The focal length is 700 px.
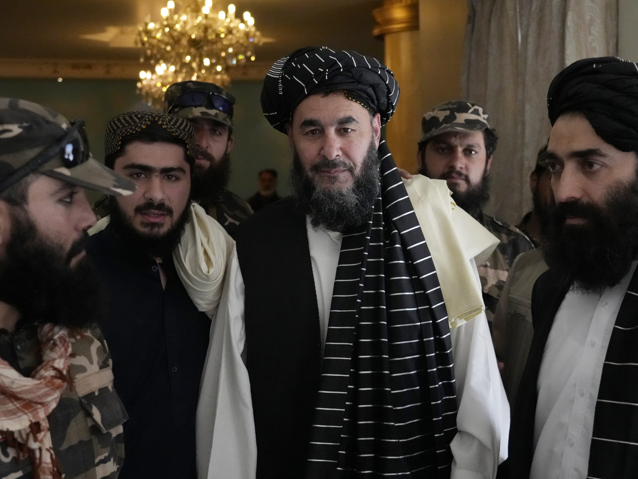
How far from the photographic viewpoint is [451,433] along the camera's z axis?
6.14 ft

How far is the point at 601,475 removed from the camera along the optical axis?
1.53 metres

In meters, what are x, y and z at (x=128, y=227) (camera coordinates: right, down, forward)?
(-0.59, -0.04, 2.15)

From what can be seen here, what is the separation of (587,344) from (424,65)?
4964mm

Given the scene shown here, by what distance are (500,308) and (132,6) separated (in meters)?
7.03

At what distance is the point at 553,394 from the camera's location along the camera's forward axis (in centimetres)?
175

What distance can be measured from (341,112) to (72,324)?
97 cm

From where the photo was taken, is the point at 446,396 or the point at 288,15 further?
the point at 288,15

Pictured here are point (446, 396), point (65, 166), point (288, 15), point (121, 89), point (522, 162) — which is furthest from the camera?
point (121, 89)

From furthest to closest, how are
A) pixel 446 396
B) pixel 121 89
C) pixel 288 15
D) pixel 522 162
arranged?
pixel 121 89
pixel 288 15
pixel 522 162
pixel 446 396

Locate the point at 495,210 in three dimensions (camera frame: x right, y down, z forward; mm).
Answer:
(1201, -199, 4768)

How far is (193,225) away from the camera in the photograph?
2.21 m

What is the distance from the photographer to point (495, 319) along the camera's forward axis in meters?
2.53

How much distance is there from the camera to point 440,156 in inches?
138

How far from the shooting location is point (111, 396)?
1.63 m

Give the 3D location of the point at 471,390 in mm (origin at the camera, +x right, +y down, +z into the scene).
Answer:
(409, 404, 1869)

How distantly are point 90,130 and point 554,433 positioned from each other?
38.7 ft

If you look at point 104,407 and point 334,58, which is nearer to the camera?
point 104,407

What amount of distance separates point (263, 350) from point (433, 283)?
0.51 metres

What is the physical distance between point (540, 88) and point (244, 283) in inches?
121

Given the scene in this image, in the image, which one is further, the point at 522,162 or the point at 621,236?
the point at 522,162

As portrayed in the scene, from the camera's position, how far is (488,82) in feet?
16.1

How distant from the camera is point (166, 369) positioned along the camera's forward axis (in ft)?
6.72
